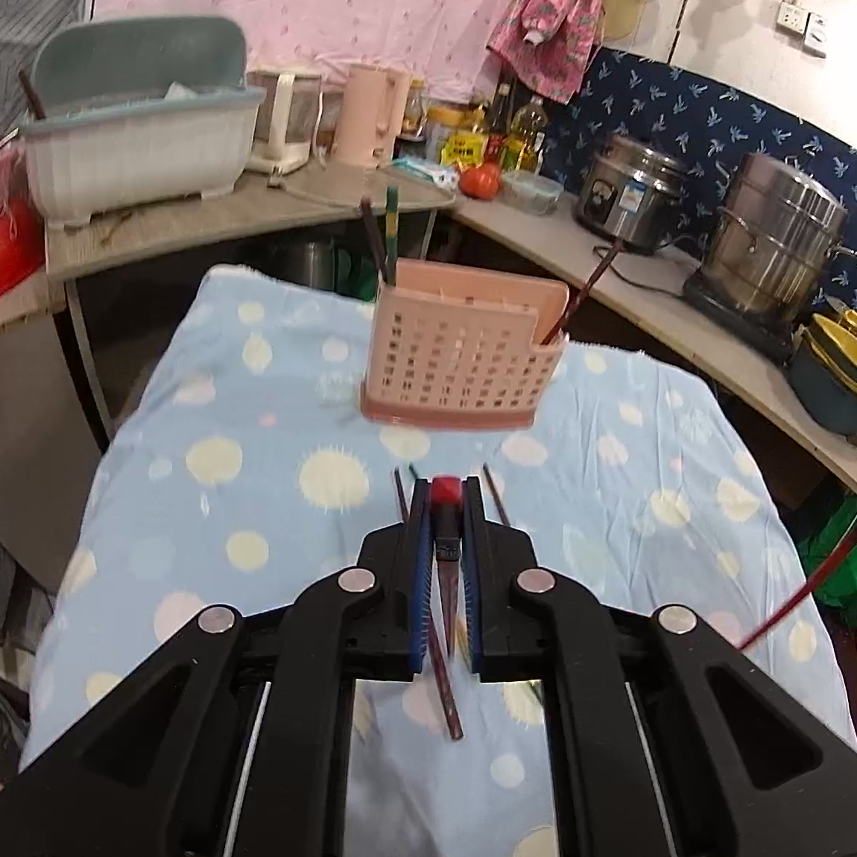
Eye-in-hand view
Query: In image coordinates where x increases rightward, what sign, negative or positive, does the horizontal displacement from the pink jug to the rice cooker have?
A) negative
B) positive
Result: B) positive
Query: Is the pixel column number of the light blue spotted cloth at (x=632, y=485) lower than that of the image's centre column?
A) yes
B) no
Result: B) no
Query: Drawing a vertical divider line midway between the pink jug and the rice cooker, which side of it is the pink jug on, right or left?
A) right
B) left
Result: B) left
